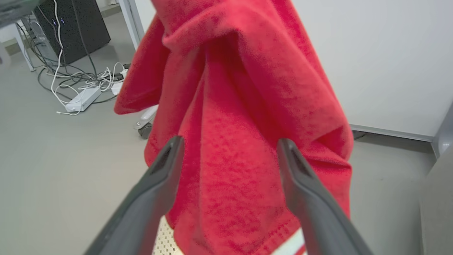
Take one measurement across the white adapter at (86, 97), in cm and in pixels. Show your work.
True size: about 20.1 cm
Endpoints: (69, 112), (98, 87)
Size in pixels = sqrt((98 - 69)^2 + (112 - 87)^2) = 38 px
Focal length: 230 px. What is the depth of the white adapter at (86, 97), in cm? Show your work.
Distance = focal length * true size / size in pixels = 230 * 20.1 / 38 = 121.7 cm
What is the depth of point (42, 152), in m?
0.91
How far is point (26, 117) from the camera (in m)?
1.14
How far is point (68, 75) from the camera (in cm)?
148.1
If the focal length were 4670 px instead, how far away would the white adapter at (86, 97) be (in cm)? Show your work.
Distance = focal length * true size / size in pixels = 4670 * 20.1 / 38 = 2470.2 cm
